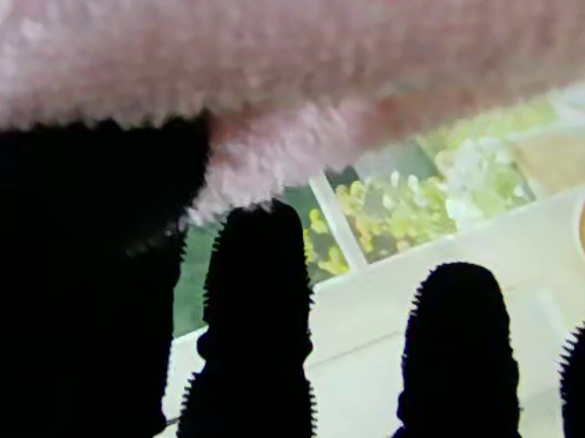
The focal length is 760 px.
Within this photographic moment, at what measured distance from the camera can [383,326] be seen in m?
0.527

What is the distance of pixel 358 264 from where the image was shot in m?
0.542

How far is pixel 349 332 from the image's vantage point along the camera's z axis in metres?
0.525

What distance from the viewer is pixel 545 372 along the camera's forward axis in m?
0.531

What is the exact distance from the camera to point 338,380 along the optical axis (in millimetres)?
513

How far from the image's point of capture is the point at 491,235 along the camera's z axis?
0.557 m

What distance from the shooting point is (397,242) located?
1.800 feet
